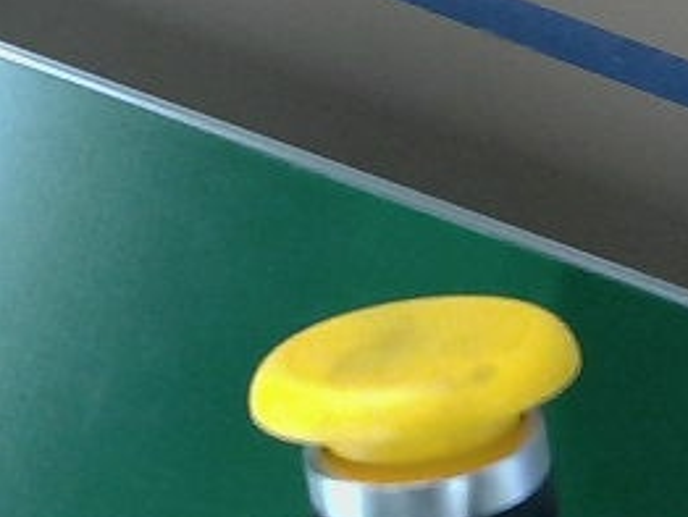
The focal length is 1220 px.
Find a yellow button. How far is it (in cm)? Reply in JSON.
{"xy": [392, 387], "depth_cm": 14.7}
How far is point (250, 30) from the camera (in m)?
0.283
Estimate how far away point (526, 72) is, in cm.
28.1
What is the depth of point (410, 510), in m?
0.144
